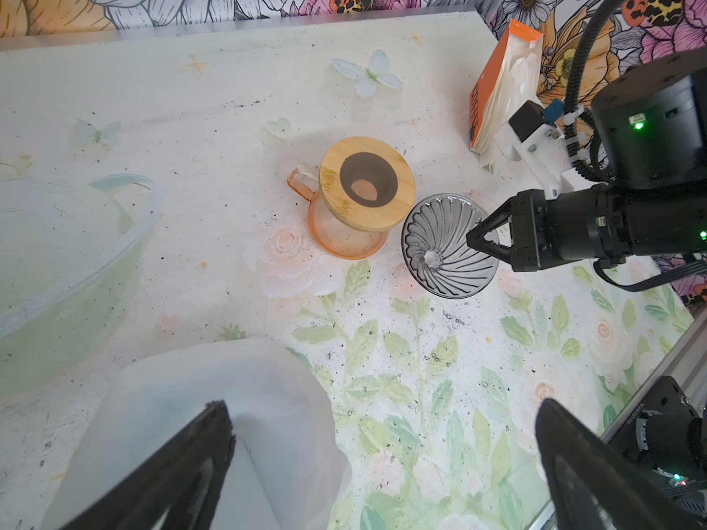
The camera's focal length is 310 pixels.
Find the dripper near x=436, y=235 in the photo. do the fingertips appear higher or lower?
lower
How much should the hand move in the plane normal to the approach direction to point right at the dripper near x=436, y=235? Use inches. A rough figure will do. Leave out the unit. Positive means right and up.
[2, -3]
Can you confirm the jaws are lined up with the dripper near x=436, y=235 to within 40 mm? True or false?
false
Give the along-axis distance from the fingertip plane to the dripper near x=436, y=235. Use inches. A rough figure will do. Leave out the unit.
11
